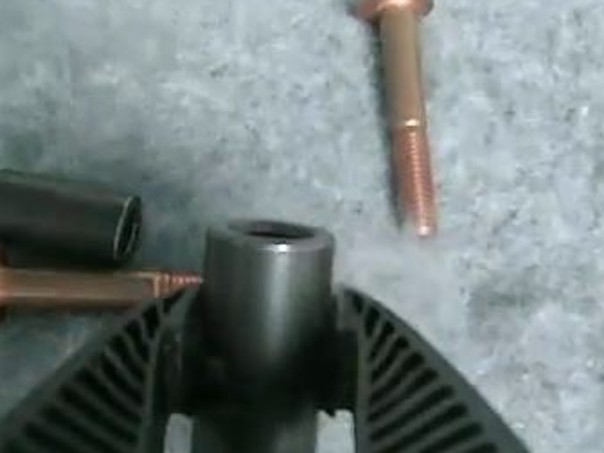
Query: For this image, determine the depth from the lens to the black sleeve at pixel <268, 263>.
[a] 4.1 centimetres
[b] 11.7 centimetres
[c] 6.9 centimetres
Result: b
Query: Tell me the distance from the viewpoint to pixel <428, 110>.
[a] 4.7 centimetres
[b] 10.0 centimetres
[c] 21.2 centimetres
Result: c
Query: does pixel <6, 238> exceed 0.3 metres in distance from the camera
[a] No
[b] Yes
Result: a
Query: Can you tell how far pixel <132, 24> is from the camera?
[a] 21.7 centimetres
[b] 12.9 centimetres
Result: a
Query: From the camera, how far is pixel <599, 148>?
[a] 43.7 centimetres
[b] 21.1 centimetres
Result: b
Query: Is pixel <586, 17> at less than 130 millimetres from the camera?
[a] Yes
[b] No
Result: b
